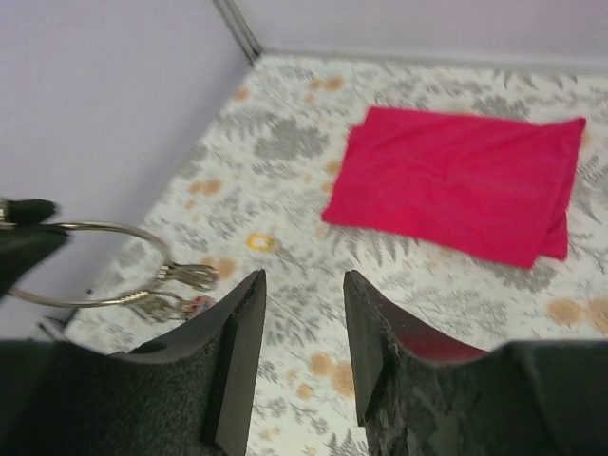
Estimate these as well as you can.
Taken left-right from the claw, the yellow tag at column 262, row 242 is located 7.1 cm left.
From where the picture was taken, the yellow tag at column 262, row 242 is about 59.2 cm away.
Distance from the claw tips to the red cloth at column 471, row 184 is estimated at 41.4 cm.
